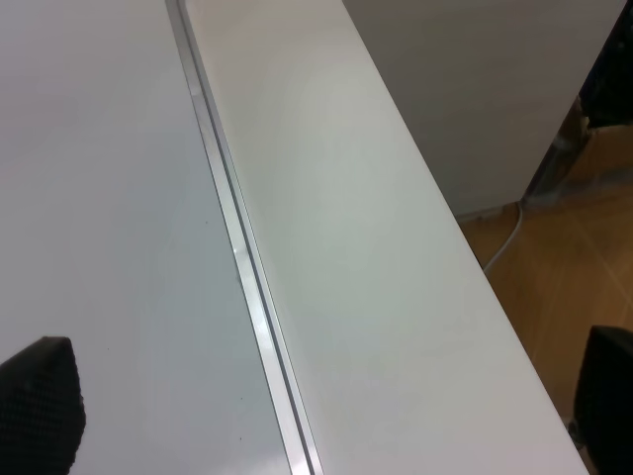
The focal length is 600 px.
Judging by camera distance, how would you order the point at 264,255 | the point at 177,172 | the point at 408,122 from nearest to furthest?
the point at 264,255 < the point at 177,172 < the point at 408,122

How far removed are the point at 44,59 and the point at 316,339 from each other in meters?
0.358

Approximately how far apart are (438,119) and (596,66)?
41.5 centimetres

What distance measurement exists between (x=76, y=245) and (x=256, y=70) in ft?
0.736

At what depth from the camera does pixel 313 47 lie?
562 mm

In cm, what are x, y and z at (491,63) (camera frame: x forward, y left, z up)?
(88.2, -25.0, 25.3)

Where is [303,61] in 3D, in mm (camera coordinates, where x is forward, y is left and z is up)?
(549, 14, 160)

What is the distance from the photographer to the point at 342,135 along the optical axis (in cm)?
49.4

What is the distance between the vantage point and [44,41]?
0.548 metres

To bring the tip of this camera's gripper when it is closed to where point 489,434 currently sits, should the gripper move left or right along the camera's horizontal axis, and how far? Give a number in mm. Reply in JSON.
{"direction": "right", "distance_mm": 96}

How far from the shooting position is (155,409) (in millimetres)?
350

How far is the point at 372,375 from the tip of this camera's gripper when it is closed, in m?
0.256

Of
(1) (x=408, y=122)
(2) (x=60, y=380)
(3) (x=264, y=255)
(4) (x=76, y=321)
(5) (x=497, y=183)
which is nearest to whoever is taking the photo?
(2) (x=60, y=380)

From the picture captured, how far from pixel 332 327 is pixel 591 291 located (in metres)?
1.018

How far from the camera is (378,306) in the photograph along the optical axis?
39.9cm

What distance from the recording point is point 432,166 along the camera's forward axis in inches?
42.28

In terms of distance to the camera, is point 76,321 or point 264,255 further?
point 264,255

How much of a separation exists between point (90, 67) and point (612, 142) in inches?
39.36

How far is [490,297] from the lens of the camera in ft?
1.337

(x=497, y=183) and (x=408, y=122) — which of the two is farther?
(x=497, y=183)

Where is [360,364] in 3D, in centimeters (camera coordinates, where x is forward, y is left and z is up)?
(37.3, -2.6, -7.8)

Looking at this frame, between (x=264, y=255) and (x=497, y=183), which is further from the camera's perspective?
(x=497, y=183)

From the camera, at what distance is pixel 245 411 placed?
1.159ft

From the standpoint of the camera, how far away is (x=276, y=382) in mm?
365

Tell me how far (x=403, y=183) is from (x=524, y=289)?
86.1 centimetres

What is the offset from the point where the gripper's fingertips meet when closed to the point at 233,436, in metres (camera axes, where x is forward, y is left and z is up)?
(0.224, 0.051, -0.083)

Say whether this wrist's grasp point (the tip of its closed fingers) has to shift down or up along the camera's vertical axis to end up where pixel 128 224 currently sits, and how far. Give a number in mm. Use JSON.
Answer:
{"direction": "up", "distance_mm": 40}
